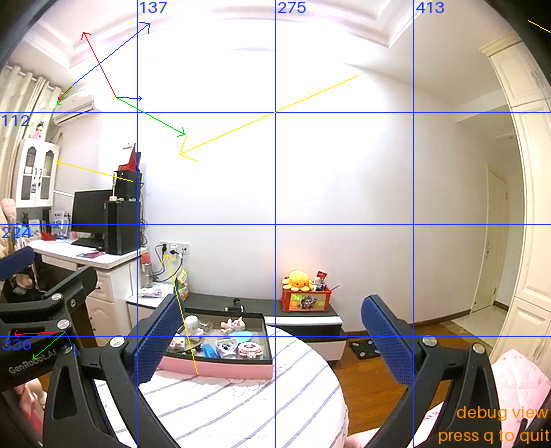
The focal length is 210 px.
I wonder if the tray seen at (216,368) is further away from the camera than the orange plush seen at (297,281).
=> nope
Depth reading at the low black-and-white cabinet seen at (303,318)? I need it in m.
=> 1.31
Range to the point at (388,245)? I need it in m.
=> 1.63
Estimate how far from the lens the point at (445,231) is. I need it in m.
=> 1.66
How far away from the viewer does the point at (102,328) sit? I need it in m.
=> 1.01
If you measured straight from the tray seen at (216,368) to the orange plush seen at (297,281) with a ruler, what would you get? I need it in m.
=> 1.06
